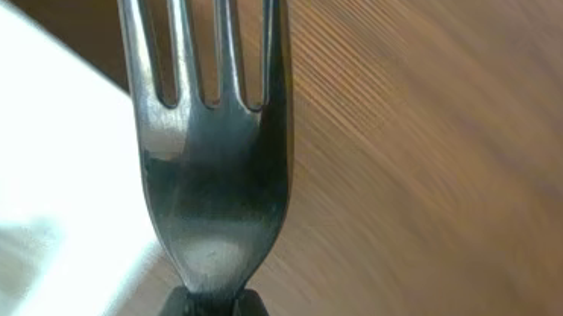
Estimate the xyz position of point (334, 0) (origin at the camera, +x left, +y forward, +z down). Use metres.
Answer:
(-0.023, 0.223, -0.071)

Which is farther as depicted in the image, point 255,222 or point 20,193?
point 20,193

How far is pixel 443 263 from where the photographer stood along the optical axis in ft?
0.812

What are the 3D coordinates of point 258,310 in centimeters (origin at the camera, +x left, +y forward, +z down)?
(0.4, 8.3, 2.5)

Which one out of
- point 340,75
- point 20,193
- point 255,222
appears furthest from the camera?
point 340,75

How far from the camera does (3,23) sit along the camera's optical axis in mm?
190

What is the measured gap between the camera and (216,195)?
8.5cm

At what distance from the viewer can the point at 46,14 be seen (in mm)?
195

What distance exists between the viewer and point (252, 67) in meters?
0.220

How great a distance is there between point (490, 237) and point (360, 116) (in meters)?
0.087

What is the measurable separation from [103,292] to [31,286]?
62mm

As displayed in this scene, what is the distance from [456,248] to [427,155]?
47mm

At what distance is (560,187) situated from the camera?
0.844 feet

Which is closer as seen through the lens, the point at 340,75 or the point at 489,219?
the point at 340,75

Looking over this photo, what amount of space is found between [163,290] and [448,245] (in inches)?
5.31

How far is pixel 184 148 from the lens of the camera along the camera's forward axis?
83 mm

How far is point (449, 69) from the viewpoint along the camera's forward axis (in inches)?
9.40

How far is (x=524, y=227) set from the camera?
25.5cm

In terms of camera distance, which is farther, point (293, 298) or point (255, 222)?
point (293, 298)

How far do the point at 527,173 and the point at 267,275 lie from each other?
0.436ft

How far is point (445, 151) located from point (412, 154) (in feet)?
0.054

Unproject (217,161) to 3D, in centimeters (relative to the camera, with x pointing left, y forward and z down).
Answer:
(1.1, 8.4, 0.1)

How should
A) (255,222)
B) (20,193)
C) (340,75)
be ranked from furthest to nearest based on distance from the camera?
(340,75)
(20,193)
(255,222)
